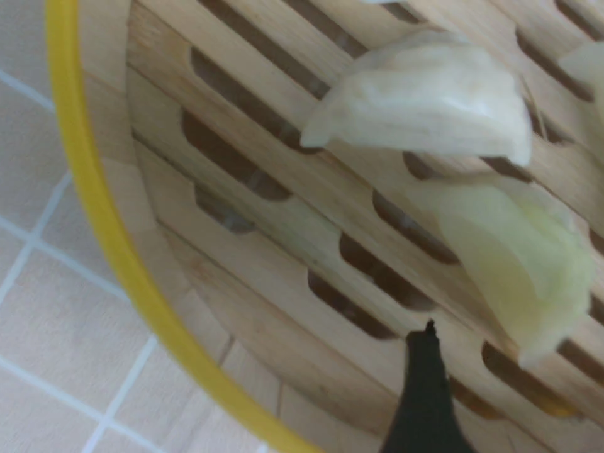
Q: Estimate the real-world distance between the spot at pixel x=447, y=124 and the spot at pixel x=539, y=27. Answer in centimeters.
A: 4.3 centimetres.
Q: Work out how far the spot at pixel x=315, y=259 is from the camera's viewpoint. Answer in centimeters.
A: 15.8 centimetres.
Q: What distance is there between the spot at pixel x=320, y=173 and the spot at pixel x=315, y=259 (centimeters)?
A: 2.4 centimetres.
